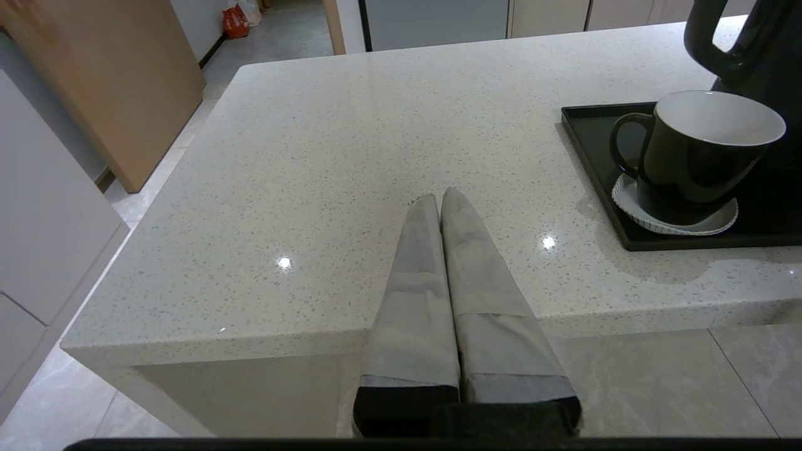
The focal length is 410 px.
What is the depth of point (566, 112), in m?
0.536
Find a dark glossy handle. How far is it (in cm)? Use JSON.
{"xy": [639, 119], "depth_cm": 39.5}
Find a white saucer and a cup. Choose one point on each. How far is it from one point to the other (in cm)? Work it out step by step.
White saucer: pixel (719, 221), depth ≈ 36.5 cm
Cup: pixel (714, 129), depth ≈ 33.6 cm
Gap across the image ≈ 8.1 cm
Depth gap = 36.5 - 33.6 = 2.9 cm
Straight-line distance = √(gap across the image² + depth gap²) = √(8.1² + 2.9²) = 8.6 cm
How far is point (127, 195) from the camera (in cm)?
214.9
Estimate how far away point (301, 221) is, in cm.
46.6
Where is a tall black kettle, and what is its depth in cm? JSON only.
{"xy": [759, 69], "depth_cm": 38.1}
